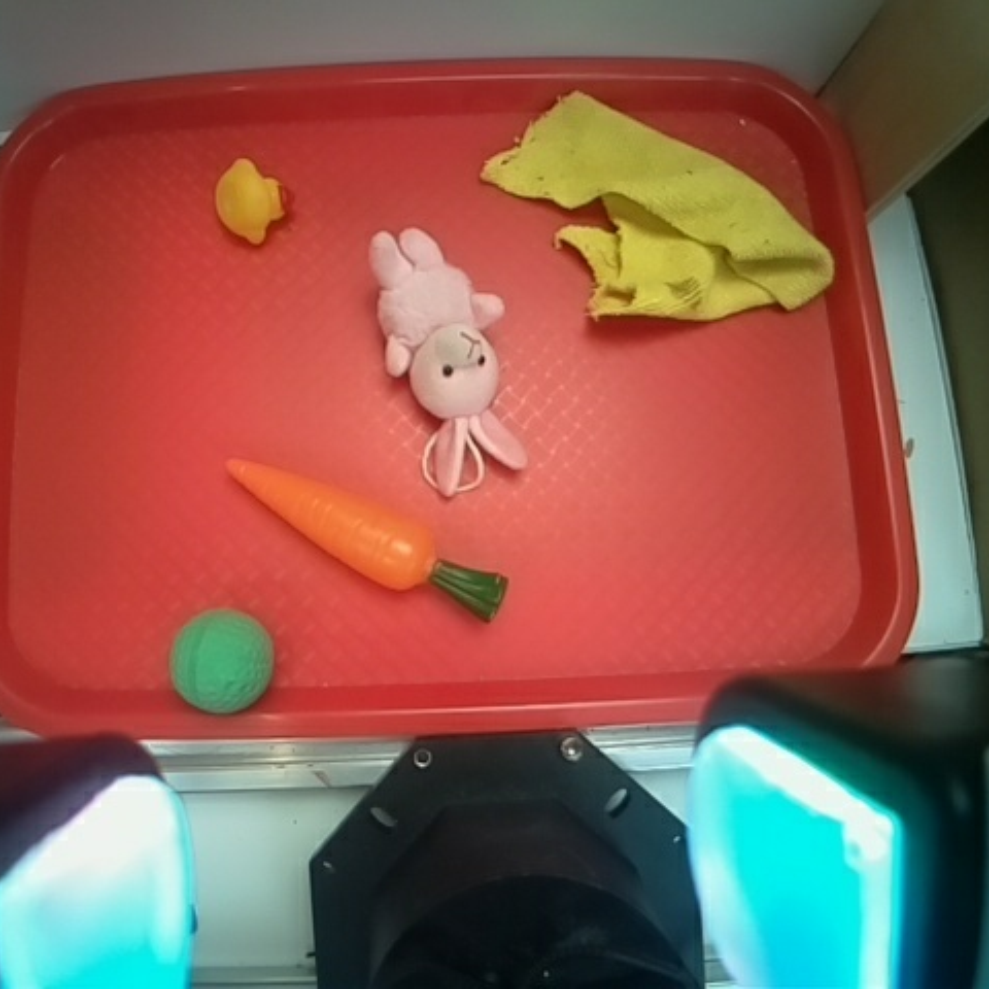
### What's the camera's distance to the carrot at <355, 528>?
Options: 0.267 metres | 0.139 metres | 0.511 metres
0.267 metres

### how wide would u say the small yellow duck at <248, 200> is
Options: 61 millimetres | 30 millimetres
30 millimetres

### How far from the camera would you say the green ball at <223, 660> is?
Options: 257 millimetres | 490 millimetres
257 millimetres

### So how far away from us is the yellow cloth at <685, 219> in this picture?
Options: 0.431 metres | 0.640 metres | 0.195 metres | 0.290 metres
0.290 metres

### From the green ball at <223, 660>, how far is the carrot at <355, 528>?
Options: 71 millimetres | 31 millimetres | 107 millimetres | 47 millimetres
71 millimetres

